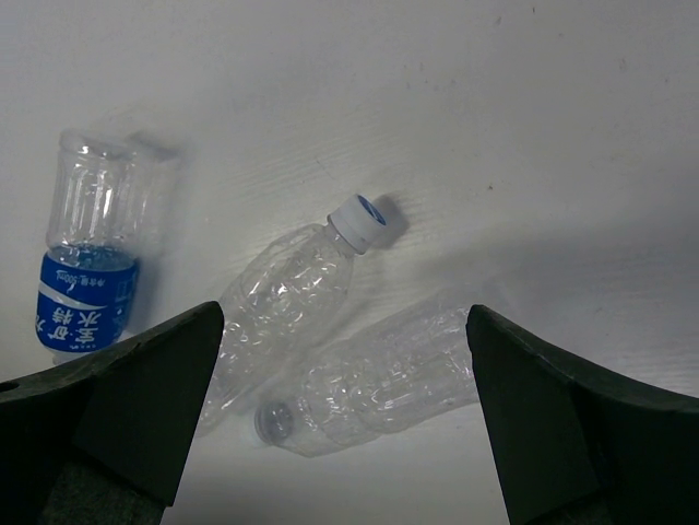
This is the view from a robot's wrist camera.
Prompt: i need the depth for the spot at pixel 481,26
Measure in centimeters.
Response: 25.8 centimeters.

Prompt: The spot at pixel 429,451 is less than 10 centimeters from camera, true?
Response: No.

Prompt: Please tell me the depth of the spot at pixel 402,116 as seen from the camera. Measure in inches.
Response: 10.9 inches.

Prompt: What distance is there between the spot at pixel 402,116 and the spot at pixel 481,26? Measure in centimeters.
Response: 7.0 centimeters.

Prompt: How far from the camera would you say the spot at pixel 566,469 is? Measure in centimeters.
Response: 7.7 centimeters.

